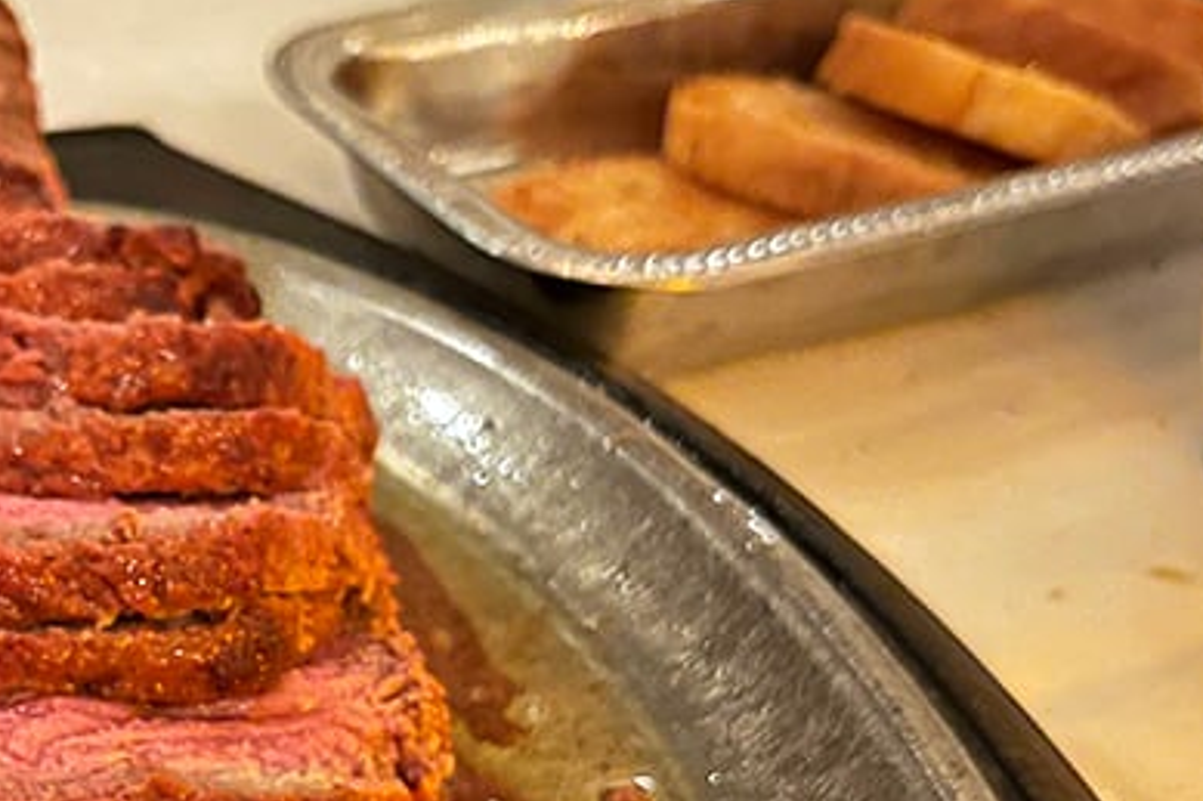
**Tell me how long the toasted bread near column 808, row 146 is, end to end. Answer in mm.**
Around 63 mm, longest side.

